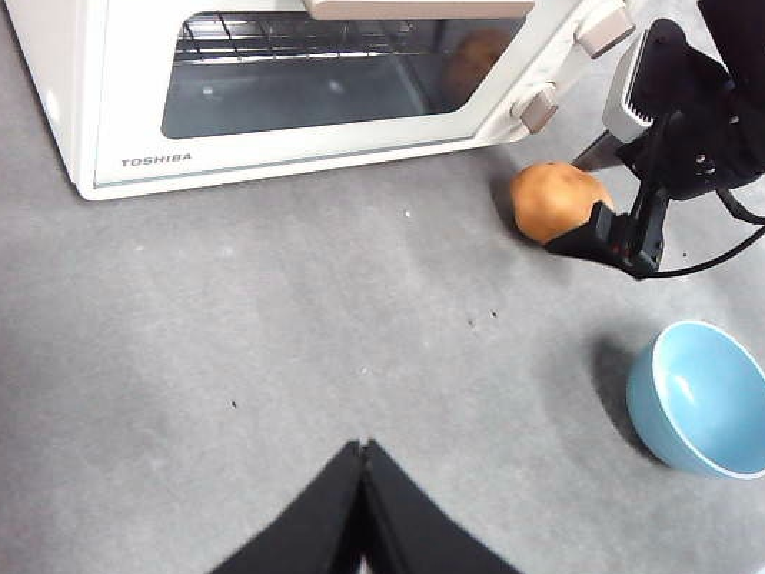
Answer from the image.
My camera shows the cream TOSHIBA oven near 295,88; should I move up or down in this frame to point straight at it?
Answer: Up
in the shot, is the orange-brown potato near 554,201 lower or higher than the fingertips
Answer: Higher
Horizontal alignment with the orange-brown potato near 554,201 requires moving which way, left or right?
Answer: Right
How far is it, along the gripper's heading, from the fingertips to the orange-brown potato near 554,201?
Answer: Roughly 40.0 centimetres
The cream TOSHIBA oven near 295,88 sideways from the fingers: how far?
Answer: Left by 4.9 centimetres
